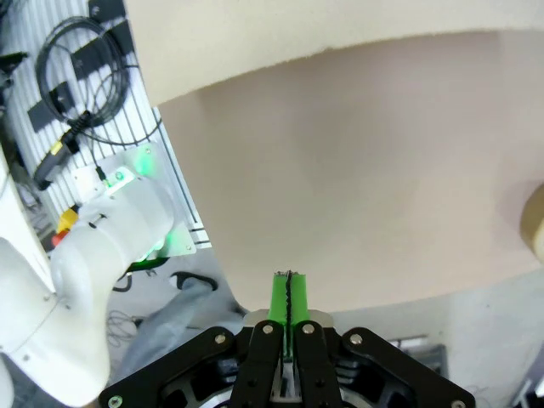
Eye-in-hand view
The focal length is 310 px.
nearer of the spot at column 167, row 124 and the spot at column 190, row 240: spot at column 167, row 124
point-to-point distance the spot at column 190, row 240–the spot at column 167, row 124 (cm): 30
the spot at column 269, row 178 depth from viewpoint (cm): 37
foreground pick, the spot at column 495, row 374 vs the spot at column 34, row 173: spot at column 34, row 173
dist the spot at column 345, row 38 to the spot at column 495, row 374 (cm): 284
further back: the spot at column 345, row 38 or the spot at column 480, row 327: spot at column 480, row 327
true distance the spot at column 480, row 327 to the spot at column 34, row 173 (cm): 230
